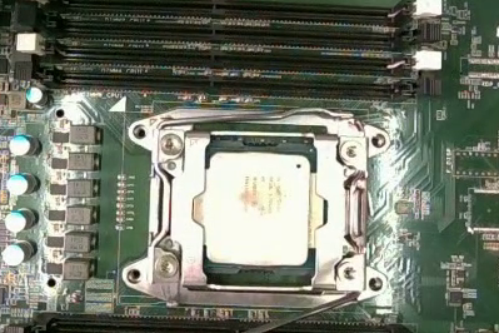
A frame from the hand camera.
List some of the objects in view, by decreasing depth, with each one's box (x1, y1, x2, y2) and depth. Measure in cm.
1. black RAM slot: [55, 48, 411, 76]; 19.4 cm
2. black RAM slot: [53, 73, 415, 101]; 19.4 cm
3. cylindrical capacitor: [25, 85, 51, 108]; 18.7 cm
4. cylindrical capacitor: [9, 134, 41, 156]; 18.6 cm
5. cylindrical capacitor: [6, 173, 39, 197]; 18.5 cm
6. cylindrical capacitor: [5, 208, 38, 233]; 18.5 cm
7. cylindrical capacitor: [1, 240, 35, 267]; 18.4 cm

